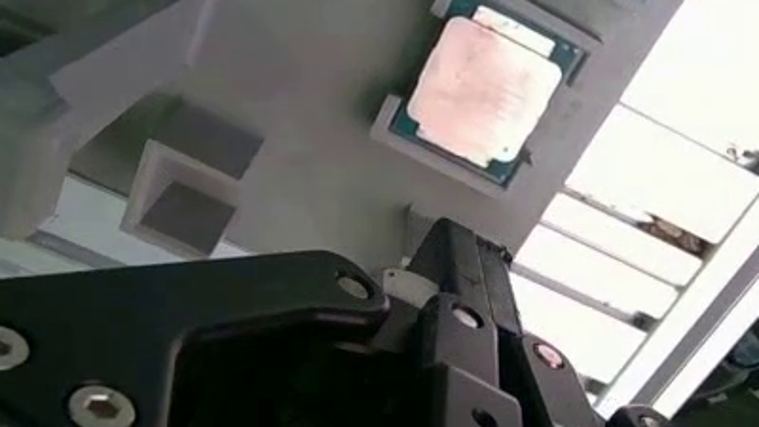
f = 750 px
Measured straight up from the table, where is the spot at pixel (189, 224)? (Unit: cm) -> About 2.8 cm.
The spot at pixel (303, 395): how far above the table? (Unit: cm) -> About 18.5 cm.
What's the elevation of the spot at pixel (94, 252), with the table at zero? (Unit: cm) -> About 0.0 cm.
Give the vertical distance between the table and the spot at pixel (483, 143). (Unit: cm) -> About 1.8 cm.
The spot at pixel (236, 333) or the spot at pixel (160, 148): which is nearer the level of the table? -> The spot at pixel (160, 148).
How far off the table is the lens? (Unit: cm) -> About 27.0 cm.
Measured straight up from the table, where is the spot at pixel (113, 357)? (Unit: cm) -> About 20.9 cm.
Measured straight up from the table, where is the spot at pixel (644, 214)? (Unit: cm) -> About 0.0 cm.
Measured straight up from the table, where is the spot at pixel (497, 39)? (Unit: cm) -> About 1.7 cm.
